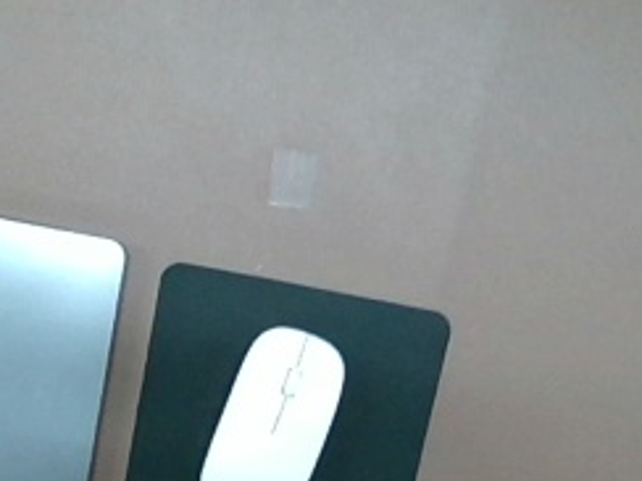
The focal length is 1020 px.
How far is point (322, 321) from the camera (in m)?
0.567
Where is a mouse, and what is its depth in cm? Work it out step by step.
Position in the image: (274, 427)
Edge pixels: (225, 408), (323, 446)
Span in pixels = √((323 - 225)² + (446 - 408)²) = 105 px
Real span ≈ 5.8 cm
Distance from the camera = focal length · real span / span in pixels = 1020 · 5.8 / 105 = 56.3 cm
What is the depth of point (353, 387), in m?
0.574
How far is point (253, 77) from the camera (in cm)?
54.1
